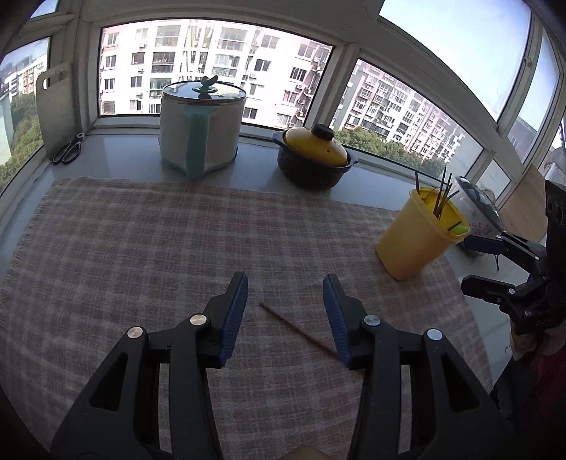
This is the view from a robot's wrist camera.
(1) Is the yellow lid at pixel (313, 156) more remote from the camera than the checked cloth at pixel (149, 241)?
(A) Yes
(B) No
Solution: A
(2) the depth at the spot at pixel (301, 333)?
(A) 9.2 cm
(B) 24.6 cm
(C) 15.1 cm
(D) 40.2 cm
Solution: B
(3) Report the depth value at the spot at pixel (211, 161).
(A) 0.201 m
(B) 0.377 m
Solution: B
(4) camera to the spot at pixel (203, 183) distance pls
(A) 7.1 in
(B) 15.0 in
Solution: B
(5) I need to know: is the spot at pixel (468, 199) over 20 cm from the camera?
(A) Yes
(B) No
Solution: A
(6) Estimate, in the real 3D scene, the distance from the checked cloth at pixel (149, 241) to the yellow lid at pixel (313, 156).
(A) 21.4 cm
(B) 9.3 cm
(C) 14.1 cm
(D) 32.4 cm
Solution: D
